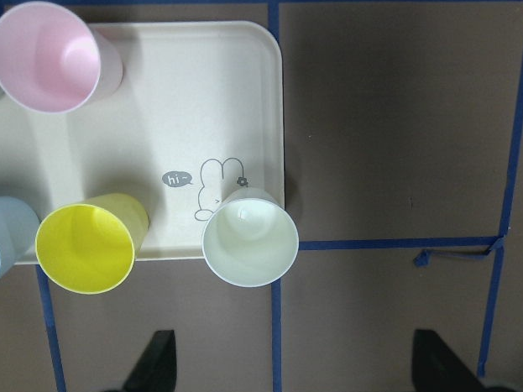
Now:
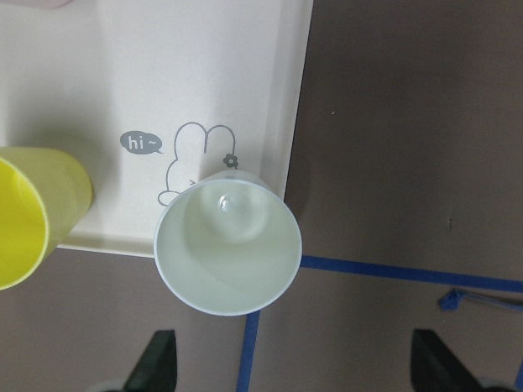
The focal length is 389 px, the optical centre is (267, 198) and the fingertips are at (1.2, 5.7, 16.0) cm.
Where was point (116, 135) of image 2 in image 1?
[159, 176]
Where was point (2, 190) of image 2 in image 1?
[87, 227]
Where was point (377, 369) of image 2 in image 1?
[375, 318]
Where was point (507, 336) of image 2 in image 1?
[472, 279]
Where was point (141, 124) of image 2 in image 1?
[175, 166]
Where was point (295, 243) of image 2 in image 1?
[294, 234]
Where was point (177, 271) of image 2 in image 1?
[220, 264]
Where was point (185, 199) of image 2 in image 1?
[217, 216]
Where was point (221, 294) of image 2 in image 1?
[250, 274]
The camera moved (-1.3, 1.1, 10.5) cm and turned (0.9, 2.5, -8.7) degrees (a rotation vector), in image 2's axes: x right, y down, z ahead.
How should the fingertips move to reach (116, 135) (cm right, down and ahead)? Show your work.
In image 1: (159, 176)
Lens distortion: small
Without the rotation = (159, 176) rotated by (-0.9, -2.5, 8.7) degrees = (145, 164)
Disparity in x = 145 - 116 = 29 px
Pixels from centre = 145 - 267 = -122 px
Depth = (focal length * move right - pixels from centre * move ahead) / disparity = (389 * (-1.3) - (-122) * 10.5) / 29 = (-505.7 - (-1281)) / 29 = 775.3 / 29 = 26.7 cm
Right of the camera = (x - centre x) * depth / focal length = (116 - 267) * 26.7 / 389 = -10.4 cm
Down from the camera = (y - centre y) * depth / focal length = (135 - 198) * 26.7 / 389 = -4.3 cm
Offset = (right, down, depth) - fingertips = (-10.4, -4.3, 26.7) - (1.2, 5.7, 16.0) = (-11.6, -10.0, 10.7) cm
Would closing now pinch that exact spot? no
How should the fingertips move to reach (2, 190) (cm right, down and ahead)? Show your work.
In image 1: (87, 227)
Lens distortion: small
Without the rotation = (87, 227) rotated by (-0.9, -2.5, 8.7) degrees = (63, 204)
Disparity in x = 63 - 2 = 61 px
Pixels from centre = 63 - 267 = -204 px
Depth = (focal length * move right - pixels from centre * move ahead) / disparity = (389 * (-1.3) - (-204) * 10.5) / 61 = (-505.7 - (-2142)) / 61 = 1636.3 / 61 = 26.8 cm
Right of the camera = (x - centre x) * depth / focal length = (2 - 267) * 26.8 / 389 = -18.3 cm
Down from the camera = (y - centre y) * depth / focal length = (190 - 198) * 26.8 / 389 = -0.6 cm
Offset = (right, down, depth) - fingertips = (-18.3, -0.6, 26.8) - (1.2, 5.7, 16.0) = (-19.5, -6.3, 10.8) cm
Would closing now pinch that exact spot? no
